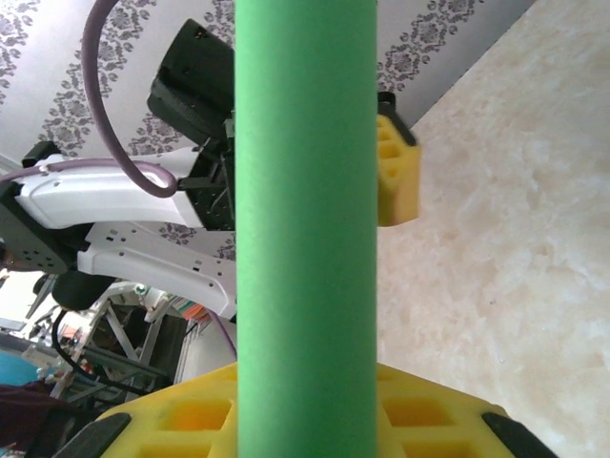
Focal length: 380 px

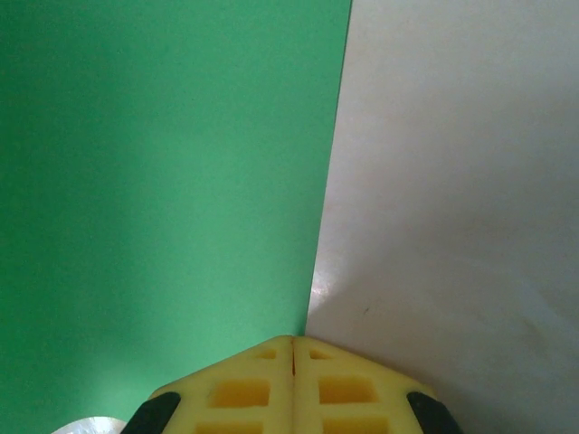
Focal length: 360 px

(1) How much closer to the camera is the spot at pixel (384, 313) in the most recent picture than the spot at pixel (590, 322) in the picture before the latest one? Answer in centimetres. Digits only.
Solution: 21.4
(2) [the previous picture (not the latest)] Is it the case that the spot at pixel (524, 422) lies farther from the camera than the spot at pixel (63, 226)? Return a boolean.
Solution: False
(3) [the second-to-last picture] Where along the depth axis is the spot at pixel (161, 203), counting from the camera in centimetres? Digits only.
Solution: 33.4
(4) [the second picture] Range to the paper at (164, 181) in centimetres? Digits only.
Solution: 10.8
